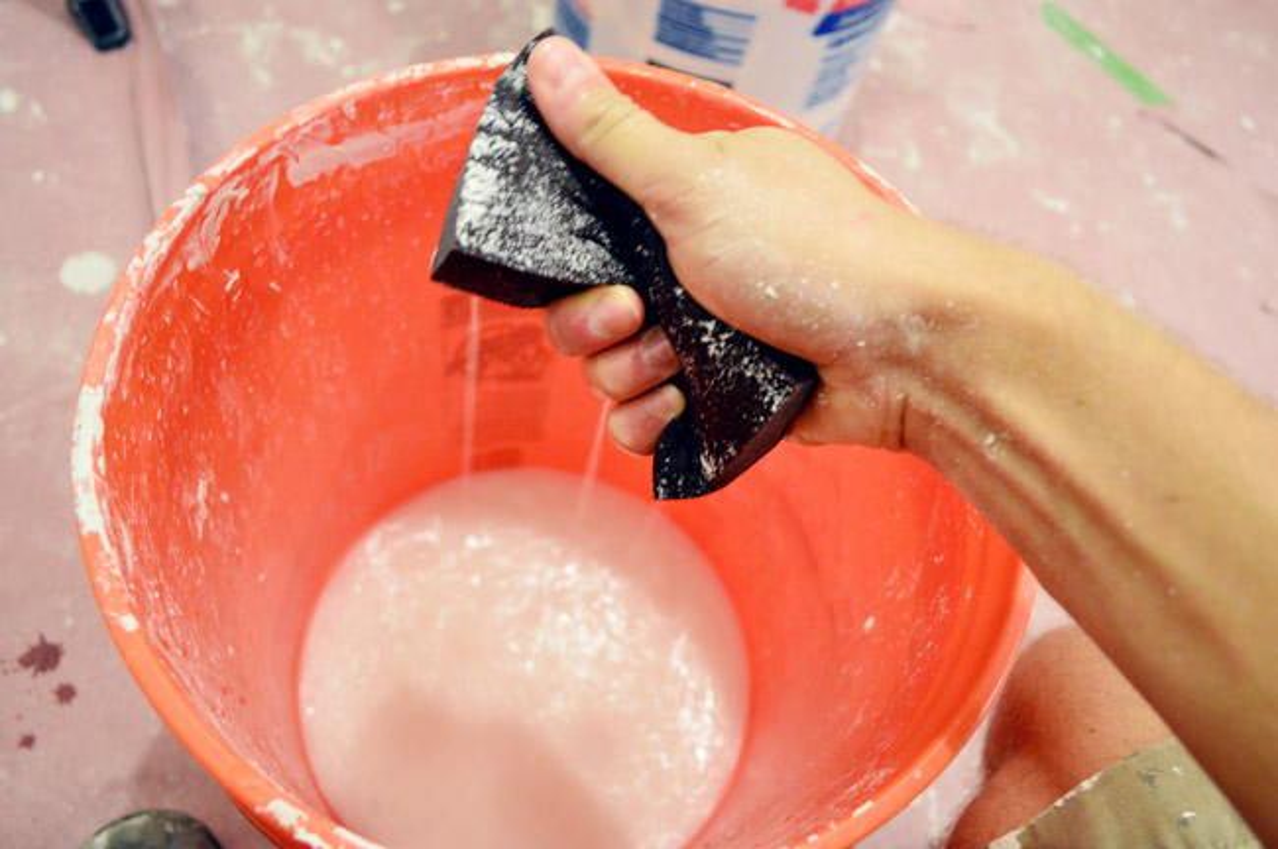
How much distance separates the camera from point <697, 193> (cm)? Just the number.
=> 30
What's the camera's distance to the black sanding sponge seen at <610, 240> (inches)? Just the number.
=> 13
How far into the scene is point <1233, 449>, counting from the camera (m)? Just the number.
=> 0.28
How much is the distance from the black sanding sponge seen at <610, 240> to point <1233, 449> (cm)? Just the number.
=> 17
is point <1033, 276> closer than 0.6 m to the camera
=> Yes
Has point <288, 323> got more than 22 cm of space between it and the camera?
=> Yes
